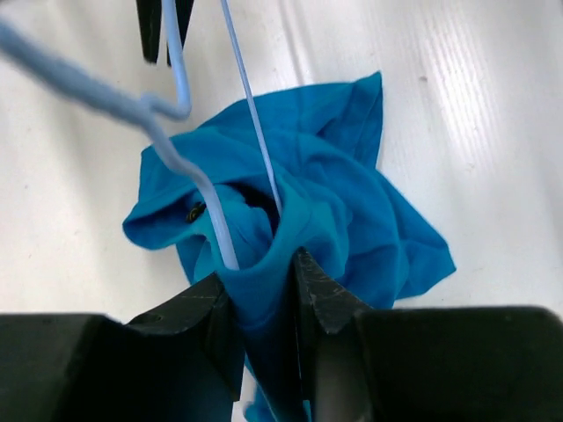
Prompt: sideways offset the cloth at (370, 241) vs gripper
Measure in centimetres.
Response: 7.0 to the right

Prompt: Determine if the end effector, advanced 10 cm along its pointing direction, would still be short of the cloth. (Y/N)
Response: N

